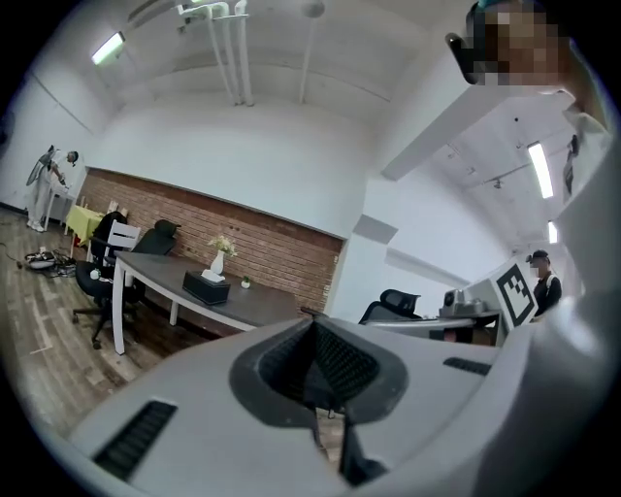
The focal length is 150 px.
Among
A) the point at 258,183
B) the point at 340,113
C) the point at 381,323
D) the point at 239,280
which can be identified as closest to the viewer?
the point at 381,323

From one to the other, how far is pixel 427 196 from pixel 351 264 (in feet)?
5.11

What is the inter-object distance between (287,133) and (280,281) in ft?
5.45

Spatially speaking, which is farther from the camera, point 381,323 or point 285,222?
point 285,222

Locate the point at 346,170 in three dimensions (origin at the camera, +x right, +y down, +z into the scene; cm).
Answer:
(38.8, -86.4, 148.8)

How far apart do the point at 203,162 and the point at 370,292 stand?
2211 millimetres

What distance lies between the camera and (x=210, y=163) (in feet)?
4.12

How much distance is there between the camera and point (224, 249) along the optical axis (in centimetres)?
114.9

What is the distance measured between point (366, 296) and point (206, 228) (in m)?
1.75

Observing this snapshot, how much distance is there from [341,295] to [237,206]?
4.472 feet

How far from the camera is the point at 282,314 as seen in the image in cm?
79.3

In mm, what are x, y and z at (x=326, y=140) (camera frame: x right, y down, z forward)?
(172, -1271, 1490)

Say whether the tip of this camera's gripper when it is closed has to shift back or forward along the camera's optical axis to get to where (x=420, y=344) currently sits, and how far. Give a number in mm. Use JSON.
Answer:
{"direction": "back", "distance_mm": 57}

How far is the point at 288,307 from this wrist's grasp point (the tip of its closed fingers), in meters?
0.92

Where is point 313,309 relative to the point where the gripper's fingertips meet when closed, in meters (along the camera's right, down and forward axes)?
(0.013, 0.567, 1.310)

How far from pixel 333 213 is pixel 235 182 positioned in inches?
40.57

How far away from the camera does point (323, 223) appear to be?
139.2 centimetres

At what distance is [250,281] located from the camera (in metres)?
1.30

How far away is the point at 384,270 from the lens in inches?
61.09

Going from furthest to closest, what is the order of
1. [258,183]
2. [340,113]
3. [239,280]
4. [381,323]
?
[340,113] → [258,183] → [239,280] → [381,323]

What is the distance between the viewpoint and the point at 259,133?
1.38 m

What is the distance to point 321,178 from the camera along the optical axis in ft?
4.70

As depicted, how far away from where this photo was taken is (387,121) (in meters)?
1.35

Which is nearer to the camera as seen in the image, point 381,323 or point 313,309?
point 381,323

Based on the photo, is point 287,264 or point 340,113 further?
point 340,113

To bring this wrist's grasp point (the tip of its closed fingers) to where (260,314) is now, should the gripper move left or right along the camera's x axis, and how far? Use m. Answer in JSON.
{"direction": "left", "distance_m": 0.269}

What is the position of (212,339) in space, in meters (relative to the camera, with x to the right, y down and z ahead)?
(-1.036, 0.958, 1.216)
